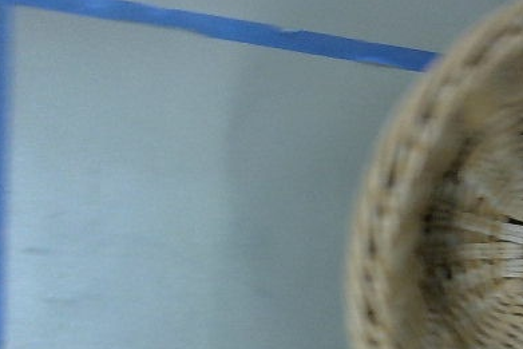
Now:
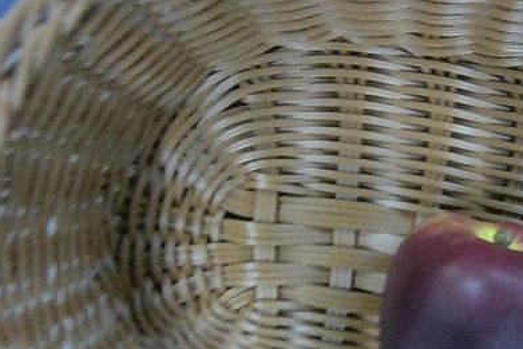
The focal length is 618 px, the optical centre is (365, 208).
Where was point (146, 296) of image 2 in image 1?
[437, 281]
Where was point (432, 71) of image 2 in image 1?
out of view
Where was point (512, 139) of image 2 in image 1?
out of view
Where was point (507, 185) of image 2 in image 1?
out of view
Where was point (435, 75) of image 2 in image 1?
out of view
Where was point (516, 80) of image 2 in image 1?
out of view
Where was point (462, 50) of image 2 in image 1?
out of view
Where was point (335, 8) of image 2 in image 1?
out of view
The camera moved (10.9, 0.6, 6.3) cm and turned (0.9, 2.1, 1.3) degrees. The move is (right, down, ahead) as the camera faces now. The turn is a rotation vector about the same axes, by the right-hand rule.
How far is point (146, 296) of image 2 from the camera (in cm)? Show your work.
Match in image 1: (437, 281)
Lens distortion: small
Corrected for the turn = (437, 281) rotated by (-0.9, -2.1, -1.3) degrees = (416, 289)
Shift in x = 416 - 146 = 270 px
Pixels from centre = 416 - 365 = 51 px
Depth = (focal length · move right - pixels from centre · move ahead) / shift = (618 · 10.9 - 51 · 6.3) / 270 = (6736.2 - 321.3) / 270 = 6414.9 / 270 = 23.8 cm
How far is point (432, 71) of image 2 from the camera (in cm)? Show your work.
Match in image 1: out of view, so can't triangulate
Depth by eye ≈ 23.8 cm
